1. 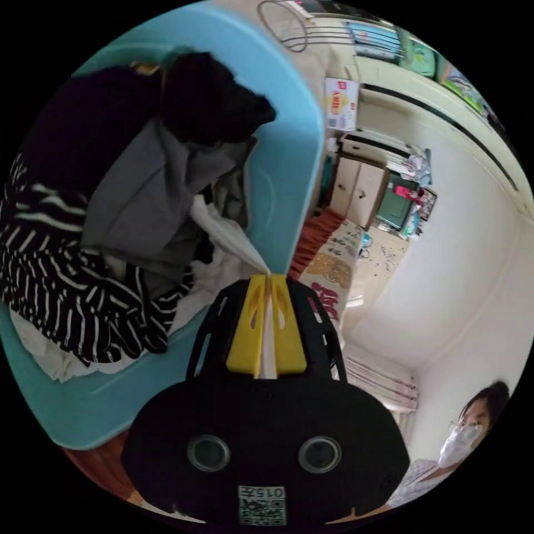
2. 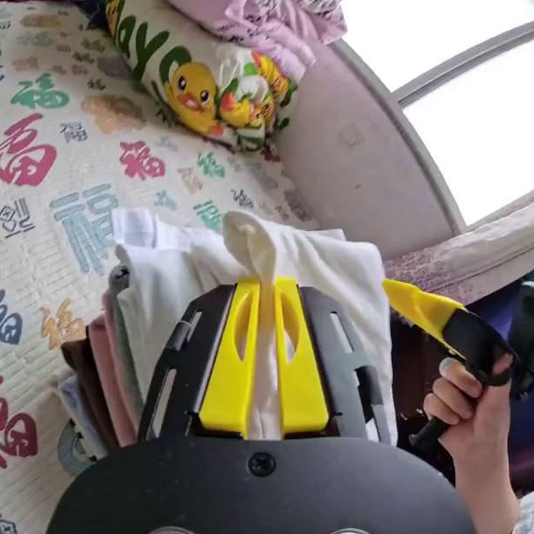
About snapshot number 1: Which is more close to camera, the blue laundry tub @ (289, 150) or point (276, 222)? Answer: The blue laundry tub @ (289, 150).
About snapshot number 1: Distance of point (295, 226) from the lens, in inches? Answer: ~10.4 inches.
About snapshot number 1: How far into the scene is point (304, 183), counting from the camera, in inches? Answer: ~8.8 inches.
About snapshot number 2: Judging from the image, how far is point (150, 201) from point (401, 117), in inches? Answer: ~35.4 inches.
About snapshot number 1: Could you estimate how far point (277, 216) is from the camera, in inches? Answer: ~10.6 inches.
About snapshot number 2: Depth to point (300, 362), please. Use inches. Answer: ~3.0 inches.
